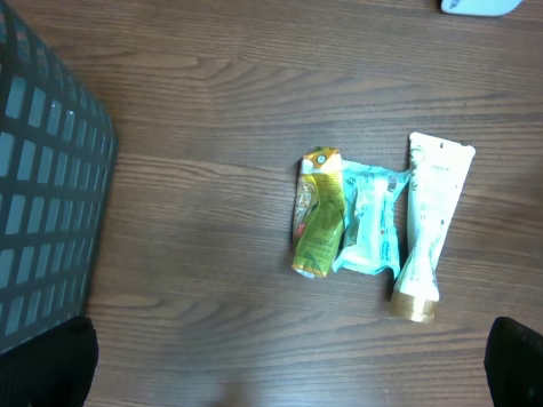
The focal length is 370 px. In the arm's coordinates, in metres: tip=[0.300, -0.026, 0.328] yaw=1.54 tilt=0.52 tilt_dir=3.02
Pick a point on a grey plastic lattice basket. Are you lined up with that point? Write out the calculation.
Grey plastic lattice basket: at (17, 143)
Going straight down, the gripper lands at: (268, 254)
Gap right in the image: about -0.160 m
Gap up in the image: about 0.079 m
Image right, in the arm's axes = (cos(yaw), sin(yaw)) = (cos(1.54), sin(1.54)) = (0.031, 1.000)
Image up, in the arm's axes = (-sin(yaw), cos(yaw)) = (-1.000, 0.031)
Move = gap right * image right + gap up * image up = -0.160 * (0.031, 1.000) + 0.079 * (-1.000, 0.031) = (-0.084, -0.158) m
New position = tip + move = (0.300, -0.026) + (-0.084, -0.158) = (0.216, -0.184) m
Length of the move = sqrt((-0.084)^2 + (-0.158)^2) = 0.179 m
Lined up (within 0.02 m)? 0.179 >= 0.02, so no
